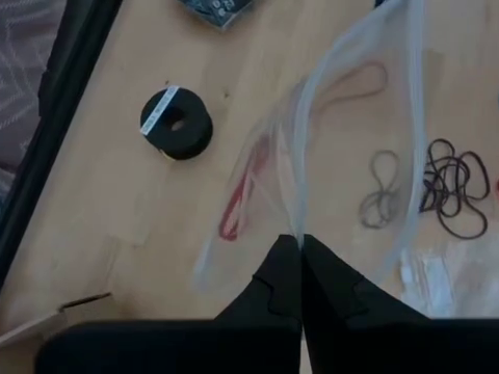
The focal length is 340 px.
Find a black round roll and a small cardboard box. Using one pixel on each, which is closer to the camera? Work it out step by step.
Black round roll: at (176, 119), depth ≈ 34.6 cm
Small cardboard box: at (4, 357), depth ≈ 28.7 cm
Comparison: 28.7 < 34.6
Closer: small cardboard box
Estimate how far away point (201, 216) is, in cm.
35.0
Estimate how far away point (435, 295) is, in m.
0.325
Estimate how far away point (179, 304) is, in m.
0.332
